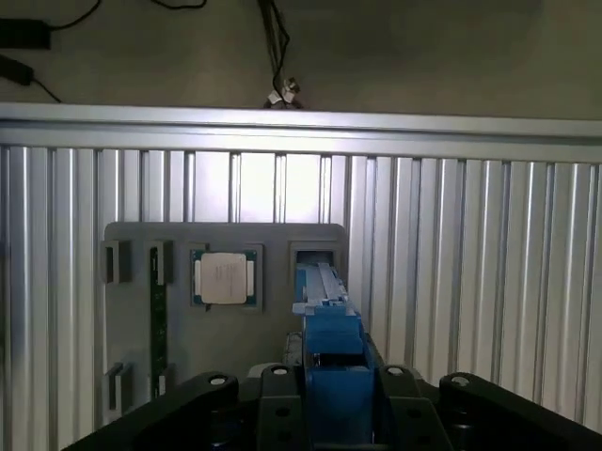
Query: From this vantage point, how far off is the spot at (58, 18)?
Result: approx. 109.2 centimeters
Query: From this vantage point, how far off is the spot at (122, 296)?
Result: approx. 31.7 centimeters
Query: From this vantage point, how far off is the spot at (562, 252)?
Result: approx. 32.9 centimeters
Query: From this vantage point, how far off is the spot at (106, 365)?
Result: approx. 32.1 centimeters
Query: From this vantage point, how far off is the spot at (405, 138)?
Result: approx. 32.4 centimeters
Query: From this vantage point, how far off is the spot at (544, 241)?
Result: approx. 32.8 centimeters
